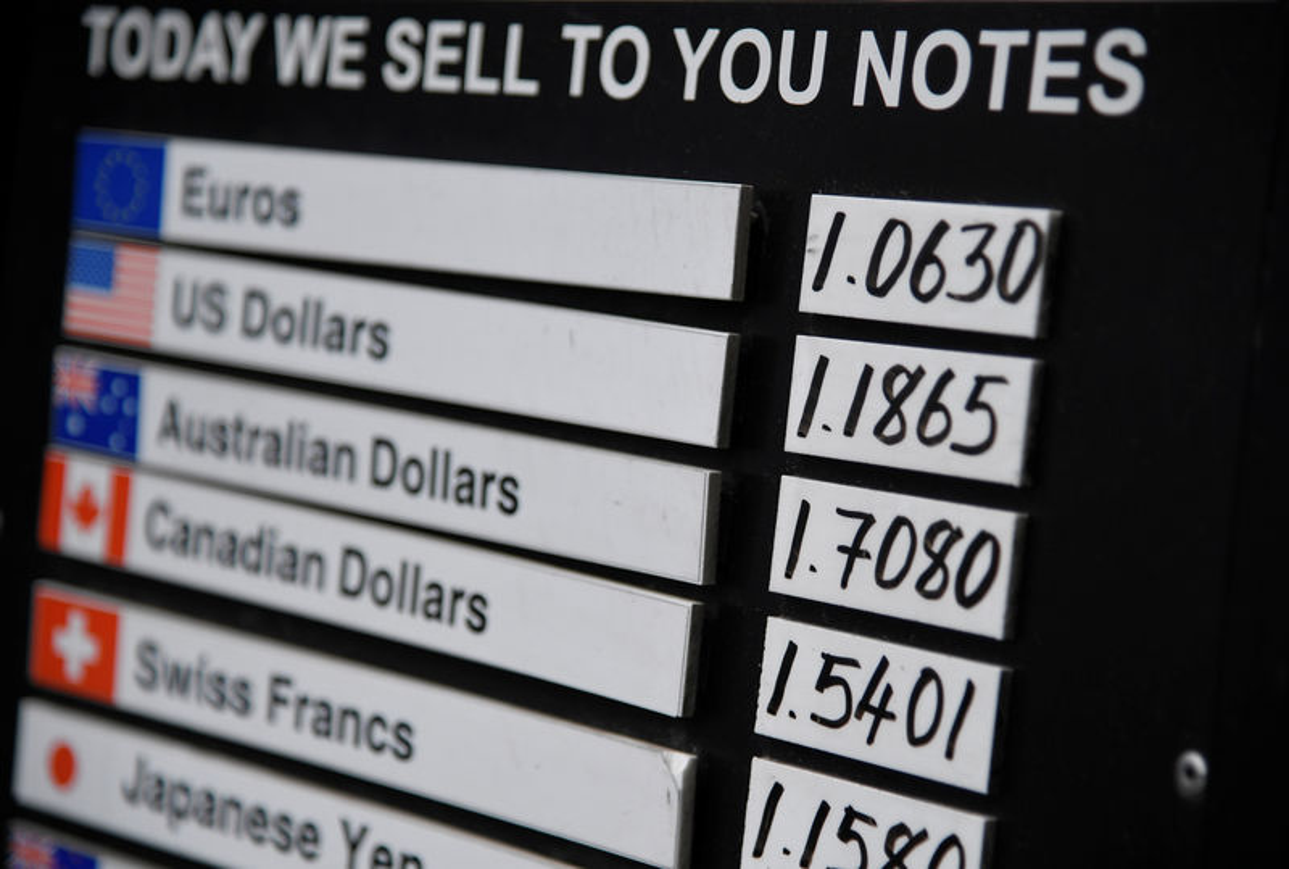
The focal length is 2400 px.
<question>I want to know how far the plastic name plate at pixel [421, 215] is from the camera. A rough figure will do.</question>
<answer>787 millimeters</answer>
